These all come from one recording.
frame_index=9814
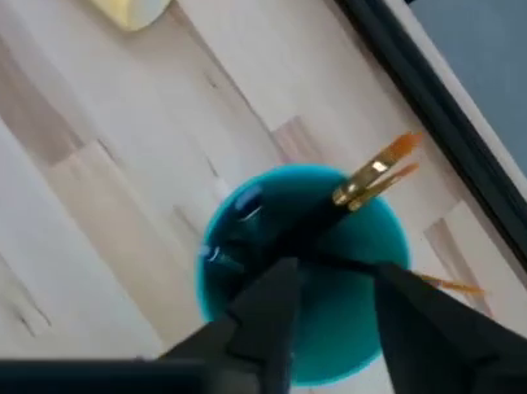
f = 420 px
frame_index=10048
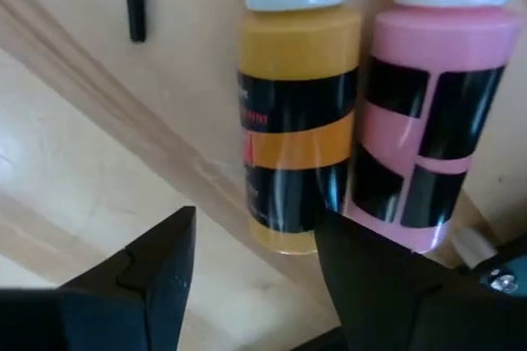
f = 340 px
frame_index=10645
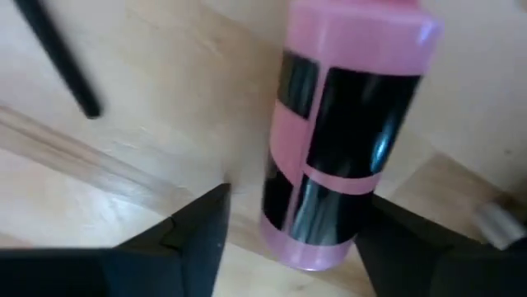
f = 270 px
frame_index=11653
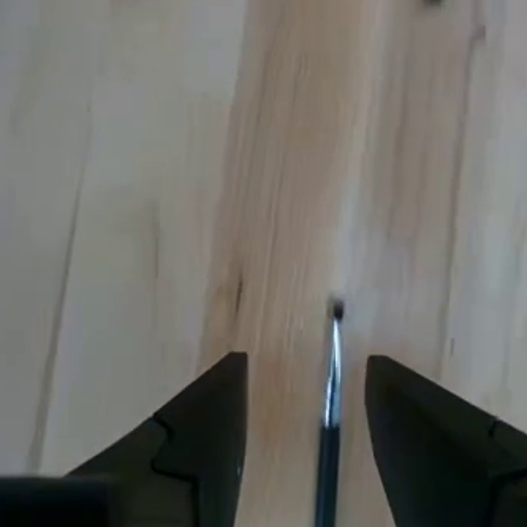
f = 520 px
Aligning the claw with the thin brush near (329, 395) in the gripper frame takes 12mm to the right and 33mm down.
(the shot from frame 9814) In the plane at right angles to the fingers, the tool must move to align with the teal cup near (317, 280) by 2mm to the left and 46mm down.
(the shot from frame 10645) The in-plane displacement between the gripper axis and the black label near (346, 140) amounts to 8mm to the right and 36mm up.
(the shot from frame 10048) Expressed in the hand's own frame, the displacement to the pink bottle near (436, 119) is 45mm to the right, 35mm up and 8mm back.
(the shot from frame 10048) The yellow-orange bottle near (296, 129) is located 33mm from the end effector's fingertips.
